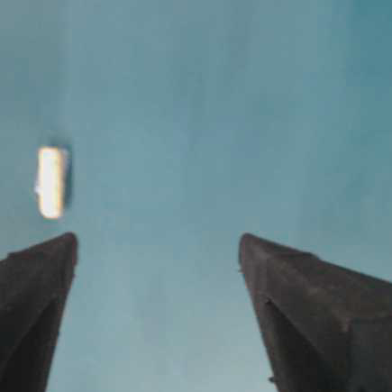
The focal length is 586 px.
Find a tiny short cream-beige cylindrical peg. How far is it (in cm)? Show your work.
Location: (51, 182)
Endpoints: (49, 218), (52, 147)
Size in the image = sqrt((52 - 49)^2 + (218 - 147)^2) = 71 px
Actual size: about 2.7 cm
Distance = focal length * actual size / size in the image = 586 * 2.7 / 71 = 22.3 cm
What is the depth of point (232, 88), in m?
0.224
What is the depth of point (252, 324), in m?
0.243
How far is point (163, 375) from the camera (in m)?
0.244
